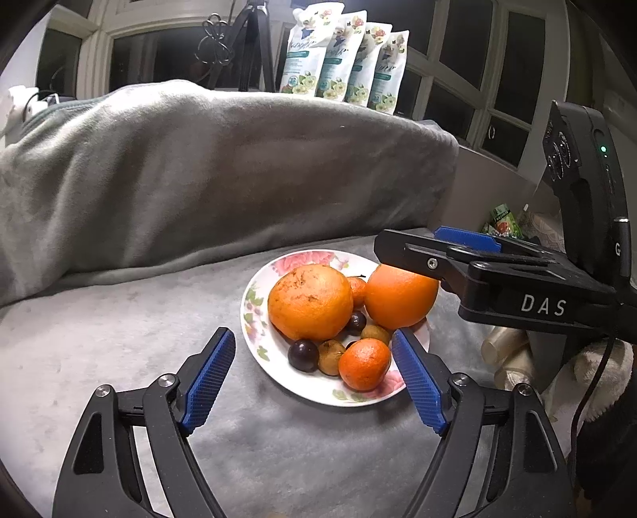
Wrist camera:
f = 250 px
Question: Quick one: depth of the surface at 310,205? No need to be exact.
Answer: ~32 cm

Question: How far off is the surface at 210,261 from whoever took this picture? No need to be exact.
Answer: ~28 cm

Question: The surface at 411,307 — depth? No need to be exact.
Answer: ~19 cm

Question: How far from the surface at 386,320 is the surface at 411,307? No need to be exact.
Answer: ~3 cm

